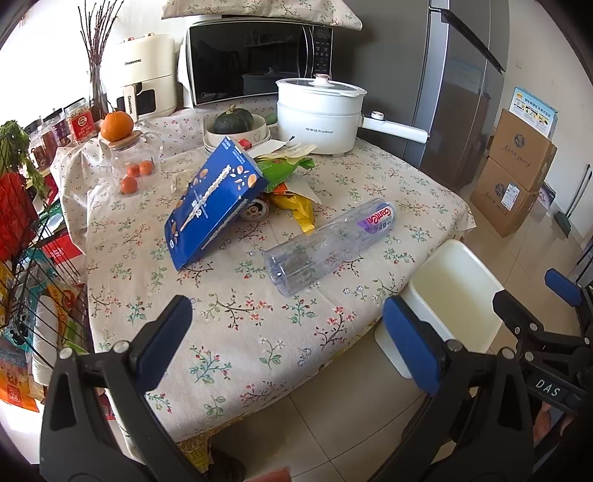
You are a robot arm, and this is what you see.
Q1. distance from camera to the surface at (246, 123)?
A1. The camera is 19.2 in from the surface at (246, 123).

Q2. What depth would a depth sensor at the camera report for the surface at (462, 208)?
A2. About 16.7 in from the camera.

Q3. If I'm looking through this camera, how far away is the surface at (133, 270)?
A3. The camera is 11.3 in from the surface at (133, 270).

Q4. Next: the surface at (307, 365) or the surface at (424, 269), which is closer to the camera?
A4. Going with the surface at (307, 365).

